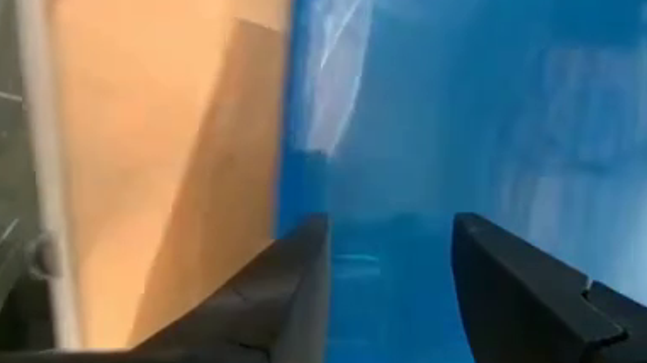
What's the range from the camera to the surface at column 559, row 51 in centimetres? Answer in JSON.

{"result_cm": 14.2}

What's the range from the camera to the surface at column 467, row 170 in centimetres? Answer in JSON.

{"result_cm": 13.6}

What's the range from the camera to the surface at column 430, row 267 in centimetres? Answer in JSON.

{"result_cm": 13.4}

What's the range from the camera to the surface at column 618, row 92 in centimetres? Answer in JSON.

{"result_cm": 14.3}

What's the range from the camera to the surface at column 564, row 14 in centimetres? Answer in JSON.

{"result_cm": 14.2}

